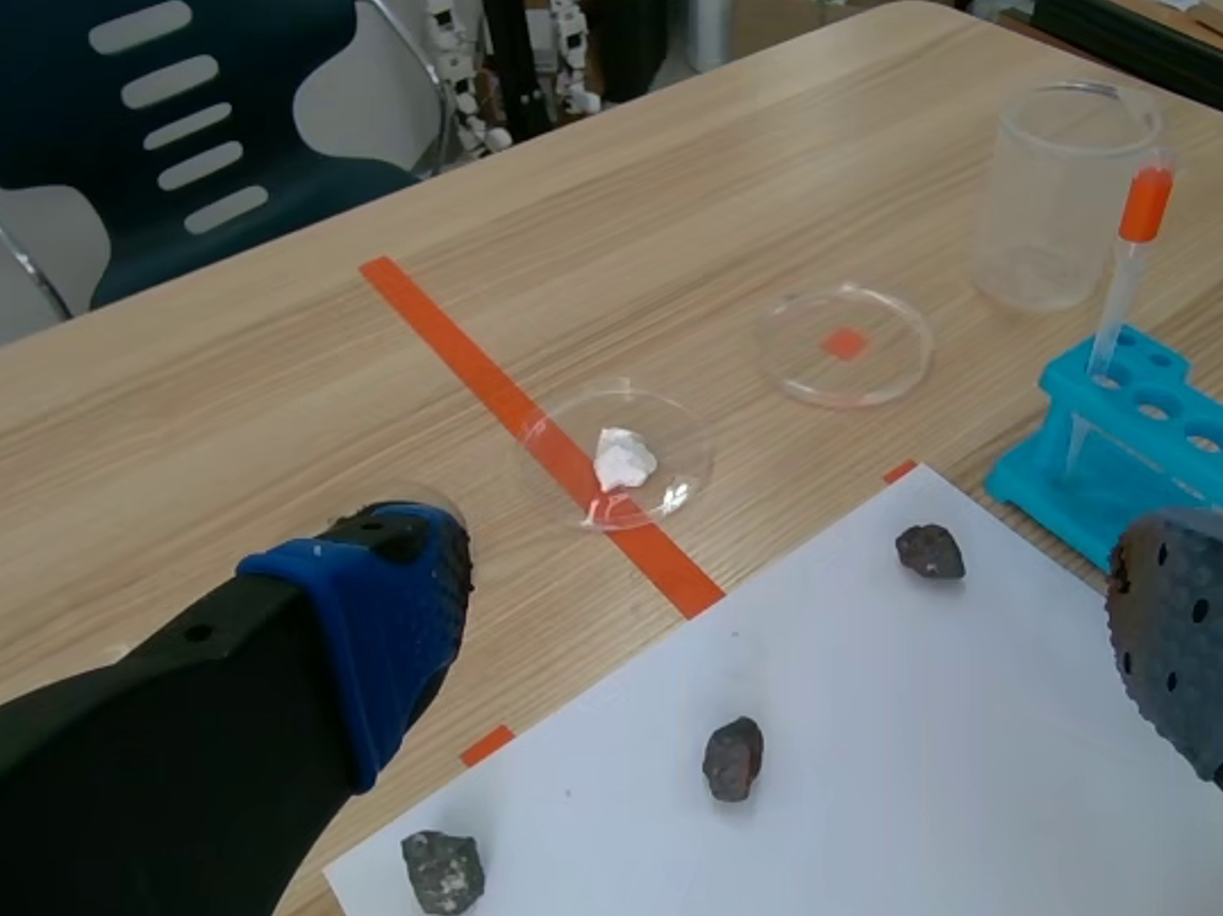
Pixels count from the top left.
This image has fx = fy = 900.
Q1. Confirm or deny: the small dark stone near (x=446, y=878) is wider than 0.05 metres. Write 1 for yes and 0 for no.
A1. 0

